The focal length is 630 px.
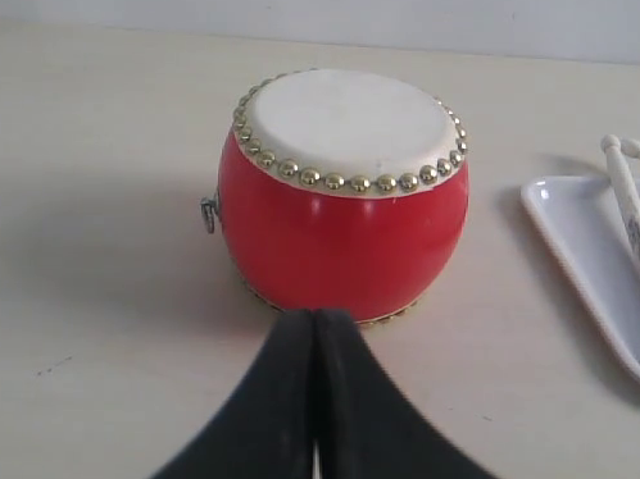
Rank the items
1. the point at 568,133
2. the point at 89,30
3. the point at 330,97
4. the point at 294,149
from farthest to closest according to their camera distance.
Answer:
the point at 89,30, the point at 568,133, the point at 330,97, the point at 294,149

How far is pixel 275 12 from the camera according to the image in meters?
0.629

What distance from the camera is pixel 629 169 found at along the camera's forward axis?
0.470 m

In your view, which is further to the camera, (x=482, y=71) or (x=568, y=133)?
(x=482, y=71)

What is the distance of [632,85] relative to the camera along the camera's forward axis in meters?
0.630

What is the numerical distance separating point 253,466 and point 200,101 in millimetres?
495

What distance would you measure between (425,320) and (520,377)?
0.056 meters

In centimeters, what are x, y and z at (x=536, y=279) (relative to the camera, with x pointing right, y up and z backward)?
(13.3, -2.4, -39.7)

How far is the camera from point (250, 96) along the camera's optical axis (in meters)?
0.334

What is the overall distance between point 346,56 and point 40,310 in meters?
0.405

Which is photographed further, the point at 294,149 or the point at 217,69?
the point at 217,69

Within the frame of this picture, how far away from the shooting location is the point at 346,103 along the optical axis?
328mm

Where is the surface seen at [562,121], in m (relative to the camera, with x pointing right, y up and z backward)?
(0.214, 0.105, -0.559)

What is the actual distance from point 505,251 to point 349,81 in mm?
156

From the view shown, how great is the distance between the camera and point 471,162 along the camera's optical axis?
1.622 ft

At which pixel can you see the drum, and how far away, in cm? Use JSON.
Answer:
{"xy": [343, 200], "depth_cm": 28.6}

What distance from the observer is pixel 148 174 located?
17.63 inches

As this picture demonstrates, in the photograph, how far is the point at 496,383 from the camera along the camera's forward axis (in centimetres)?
33.5
